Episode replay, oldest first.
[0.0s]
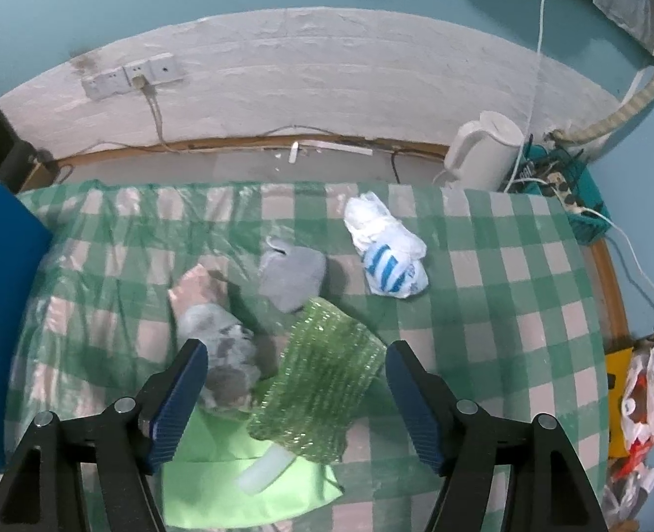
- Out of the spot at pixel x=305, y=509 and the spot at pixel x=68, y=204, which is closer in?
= spot at pixel x=305, y=509
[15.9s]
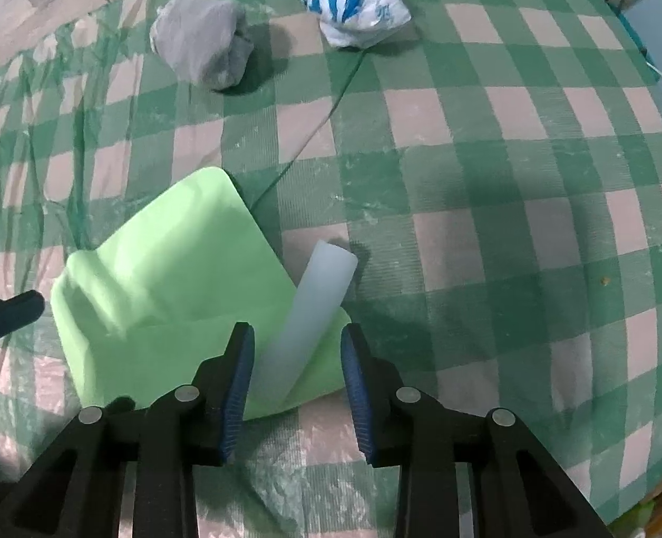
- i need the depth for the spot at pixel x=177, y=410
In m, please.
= 0.069
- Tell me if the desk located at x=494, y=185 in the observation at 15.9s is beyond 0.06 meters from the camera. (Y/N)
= Y.
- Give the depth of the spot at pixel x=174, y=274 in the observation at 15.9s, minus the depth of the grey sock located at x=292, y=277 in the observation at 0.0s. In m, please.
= -0.066
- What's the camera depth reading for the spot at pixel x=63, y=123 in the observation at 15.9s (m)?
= 0.155
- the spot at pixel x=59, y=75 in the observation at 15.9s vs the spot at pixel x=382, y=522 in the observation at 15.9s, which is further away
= spot at pixel x=59, y=75 in the observation at 15.9s
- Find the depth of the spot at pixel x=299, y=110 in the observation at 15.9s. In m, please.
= 0.153
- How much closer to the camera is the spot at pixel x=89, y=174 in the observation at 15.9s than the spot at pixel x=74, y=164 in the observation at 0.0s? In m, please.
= 0.663
